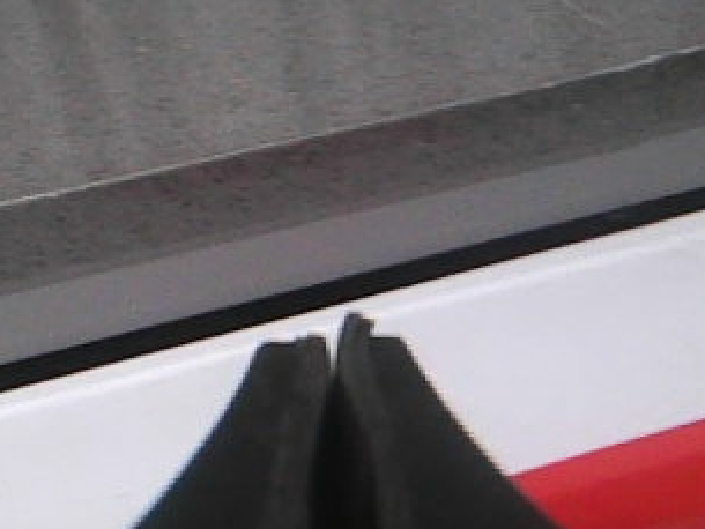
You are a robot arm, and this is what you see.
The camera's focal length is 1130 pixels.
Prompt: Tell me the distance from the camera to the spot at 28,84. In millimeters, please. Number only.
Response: 607

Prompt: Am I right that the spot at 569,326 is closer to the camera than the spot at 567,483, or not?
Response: no

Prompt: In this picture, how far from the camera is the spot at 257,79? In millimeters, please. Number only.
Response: 583

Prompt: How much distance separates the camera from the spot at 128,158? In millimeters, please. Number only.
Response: 518

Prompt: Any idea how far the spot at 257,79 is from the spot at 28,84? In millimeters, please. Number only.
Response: 129

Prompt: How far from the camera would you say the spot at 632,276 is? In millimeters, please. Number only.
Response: 573

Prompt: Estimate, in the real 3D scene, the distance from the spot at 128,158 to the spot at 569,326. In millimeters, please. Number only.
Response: 222

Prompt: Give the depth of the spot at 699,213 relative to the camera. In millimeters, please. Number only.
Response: 615

